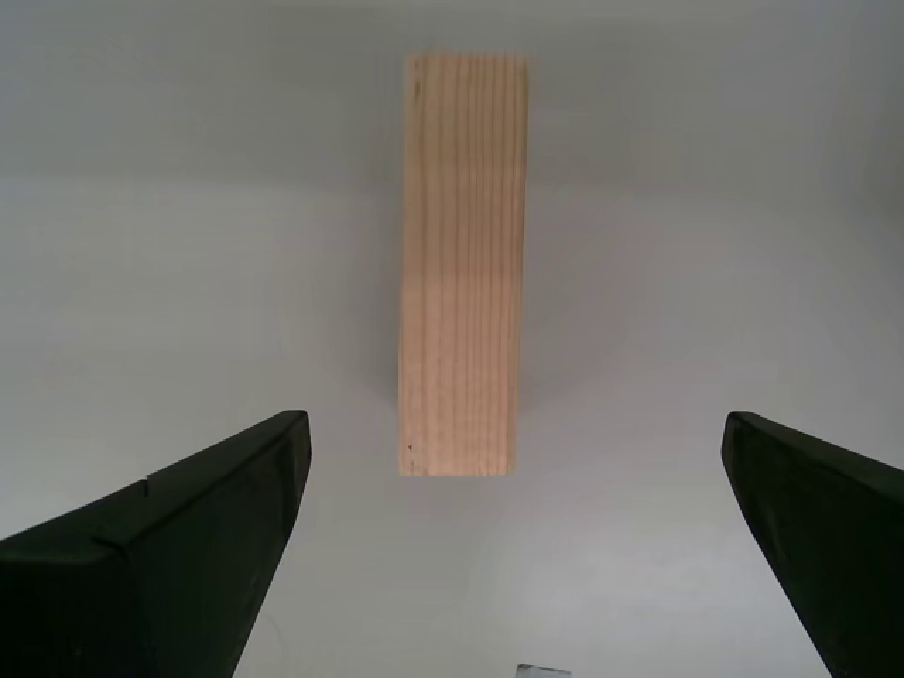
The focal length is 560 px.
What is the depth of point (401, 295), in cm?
16.1
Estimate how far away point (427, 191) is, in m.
0.156
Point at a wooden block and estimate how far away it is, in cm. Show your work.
Location: (466, 99)
Edges: (458, 475), (467, 55)
Size in pixels = √((467 − 458)² + (475 − 55)²) = 420 px
Actual size ≈ 11.9 cm
Distance = focal length × actual size ÷ size in pixels = 560 × 11.9 ÷ 420 = 15.9 cm
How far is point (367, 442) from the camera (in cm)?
23.4
